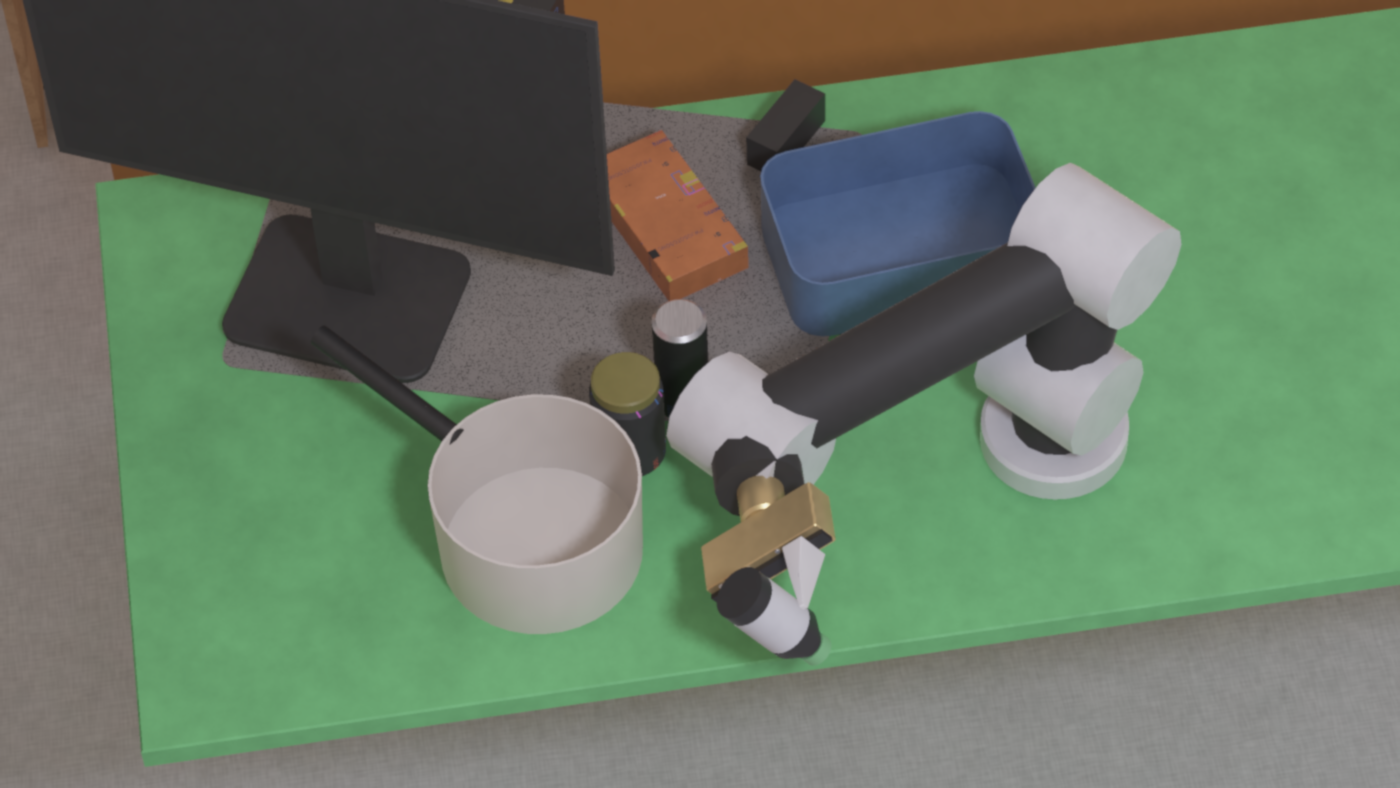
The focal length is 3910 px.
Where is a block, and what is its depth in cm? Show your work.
Pixel: (786, 124)
Edge pixels: (754, 167), (818, 90)
Size in the image = sqrt((818 - 754)^2 + (167 - 90)^2) = 100 px
Actual size ≈ 10.5 cm
Depth = focal length * actual size / size in the image = 3910 * 10.5 / 100 = 410.6 cm
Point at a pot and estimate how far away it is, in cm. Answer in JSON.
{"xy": [525, 502], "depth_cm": 377.7}
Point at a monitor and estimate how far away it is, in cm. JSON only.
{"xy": [349, 145], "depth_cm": 372.2}
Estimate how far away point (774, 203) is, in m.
3.979
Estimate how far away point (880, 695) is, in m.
4.545
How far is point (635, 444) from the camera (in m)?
3.745
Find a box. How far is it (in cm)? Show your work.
Pixel: (671, 218)
Edge pixels: (629, 246), (706, 190)
Size in the image = sqrt((706 - 629)^2 + (246 - 190)^2) = 95 px
Actual size ≈ 9.9 cm
Depth = focal length * actual size / size in the image = 3910 * 9.9 / 95 = 407.5 cm
